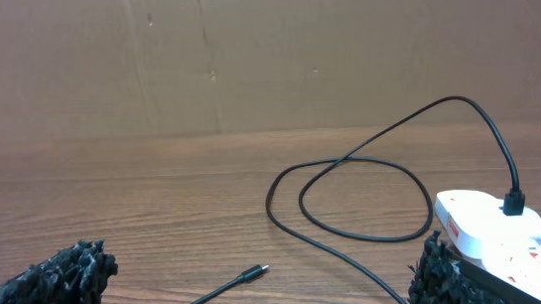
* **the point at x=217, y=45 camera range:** 58.4 cm
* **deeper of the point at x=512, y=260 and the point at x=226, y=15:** The point at x=226, y=15
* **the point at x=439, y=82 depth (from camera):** 58.2 cm
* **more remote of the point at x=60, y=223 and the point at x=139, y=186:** The point at x=139, y=186
